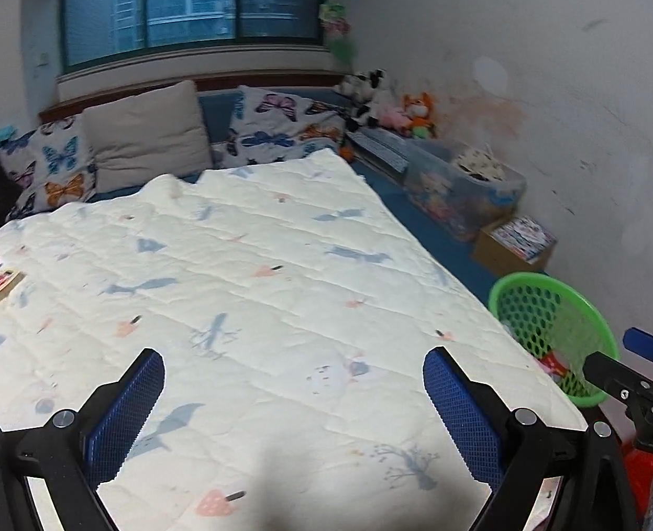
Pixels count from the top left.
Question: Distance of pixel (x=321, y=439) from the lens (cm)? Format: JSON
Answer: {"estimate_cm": 23.0}

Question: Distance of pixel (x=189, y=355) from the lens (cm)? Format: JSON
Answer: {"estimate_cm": 27.8}

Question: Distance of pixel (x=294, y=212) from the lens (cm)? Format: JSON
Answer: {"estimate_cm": 50.9}

